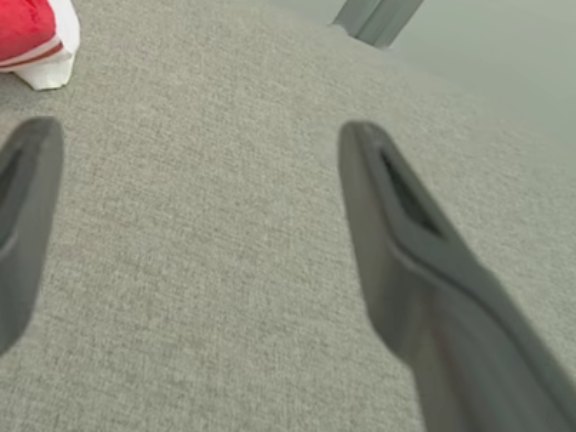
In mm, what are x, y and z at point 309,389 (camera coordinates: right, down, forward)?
(6, 57, 249)

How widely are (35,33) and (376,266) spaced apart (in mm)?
192

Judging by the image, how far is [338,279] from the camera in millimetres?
288

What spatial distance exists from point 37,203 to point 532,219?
351 millimetres

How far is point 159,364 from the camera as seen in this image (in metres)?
0.225

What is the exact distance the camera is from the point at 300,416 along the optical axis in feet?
0.791

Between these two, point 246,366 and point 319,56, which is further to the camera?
point 319,56

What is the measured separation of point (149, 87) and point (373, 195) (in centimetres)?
23.6

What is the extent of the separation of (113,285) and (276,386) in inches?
2.49

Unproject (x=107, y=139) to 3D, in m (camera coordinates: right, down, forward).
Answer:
(-0.072, -0.030, 0.274)

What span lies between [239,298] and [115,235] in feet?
0.164

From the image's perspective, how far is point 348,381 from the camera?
259 millimetres

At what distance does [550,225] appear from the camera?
1.328 feet

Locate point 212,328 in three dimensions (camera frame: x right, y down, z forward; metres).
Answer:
(-0.026, 0.038, 0.244)

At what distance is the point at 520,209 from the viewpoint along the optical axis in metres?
0.400

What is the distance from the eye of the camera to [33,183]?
0.285 feet

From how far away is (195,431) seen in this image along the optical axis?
0.219 m

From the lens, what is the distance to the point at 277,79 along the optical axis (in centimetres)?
37.2

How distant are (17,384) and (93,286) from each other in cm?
4.2
